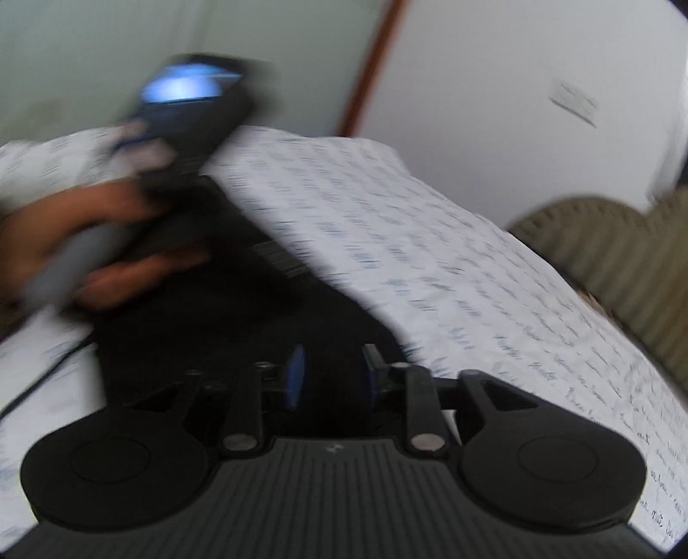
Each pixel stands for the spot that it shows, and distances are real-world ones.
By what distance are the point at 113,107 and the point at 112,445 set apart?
35.33 inches

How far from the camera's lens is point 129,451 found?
0.046 metres

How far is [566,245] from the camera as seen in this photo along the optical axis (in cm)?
78.8

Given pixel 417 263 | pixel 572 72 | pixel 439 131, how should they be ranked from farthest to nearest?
pixel 439 131, pixel 572 72, pixel 417 263

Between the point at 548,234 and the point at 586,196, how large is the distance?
0.191m

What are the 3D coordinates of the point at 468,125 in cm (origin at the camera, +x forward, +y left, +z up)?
(95.8, -44.3, 55.2)

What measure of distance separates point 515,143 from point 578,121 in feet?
0.807

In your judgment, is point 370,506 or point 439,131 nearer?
point 370,506

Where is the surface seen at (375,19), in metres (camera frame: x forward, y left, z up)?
(1.008, -0.140, 1.120)

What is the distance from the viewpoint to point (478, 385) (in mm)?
81

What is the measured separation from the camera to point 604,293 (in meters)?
0.726

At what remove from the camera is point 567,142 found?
0.748 metres

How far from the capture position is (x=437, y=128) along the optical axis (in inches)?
40.75

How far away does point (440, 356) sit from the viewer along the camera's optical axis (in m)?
0.295

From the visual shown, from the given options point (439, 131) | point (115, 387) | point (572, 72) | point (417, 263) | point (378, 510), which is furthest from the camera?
point (439, 131)

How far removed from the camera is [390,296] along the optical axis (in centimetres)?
34.9

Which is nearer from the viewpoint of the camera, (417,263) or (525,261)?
(417,263)

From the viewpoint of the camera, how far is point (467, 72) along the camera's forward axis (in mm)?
905

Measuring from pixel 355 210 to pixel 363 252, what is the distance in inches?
4.98

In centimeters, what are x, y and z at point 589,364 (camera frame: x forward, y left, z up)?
(37.1, -38.2, -12.7)

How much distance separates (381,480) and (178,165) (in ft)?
0.542

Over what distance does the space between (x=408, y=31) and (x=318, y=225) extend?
1170 millimetres

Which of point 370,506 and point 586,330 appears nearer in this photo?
point 370,506
